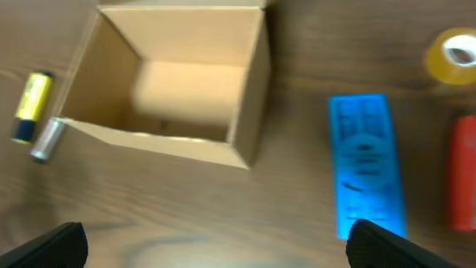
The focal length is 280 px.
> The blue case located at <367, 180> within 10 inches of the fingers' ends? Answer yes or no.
yes
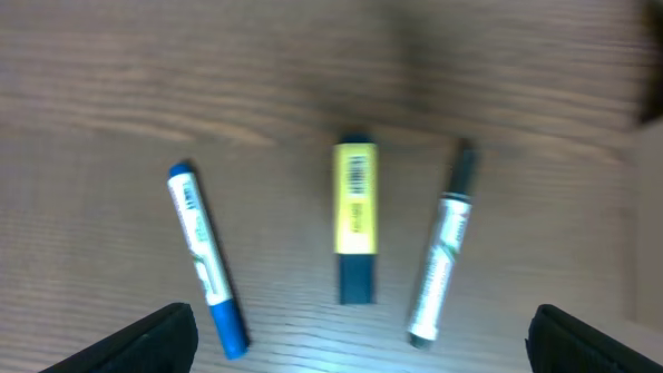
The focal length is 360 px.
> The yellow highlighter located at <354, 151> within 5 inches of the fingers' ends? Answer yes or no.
no
